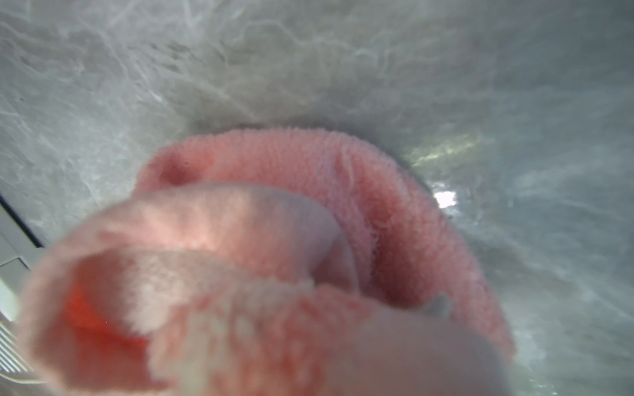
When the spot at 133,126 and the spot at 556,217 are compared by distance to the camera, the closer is the spot at 556,217.
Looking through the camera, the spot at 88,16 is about eight centimetres away.
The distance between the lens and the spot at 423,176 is eight centimetres.
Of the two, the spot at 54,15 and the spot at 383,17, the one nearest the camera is the spot at 383,17.
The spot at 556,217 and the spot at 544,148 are two centimetres apart.
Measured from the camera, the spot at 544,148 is seven centimetres away.
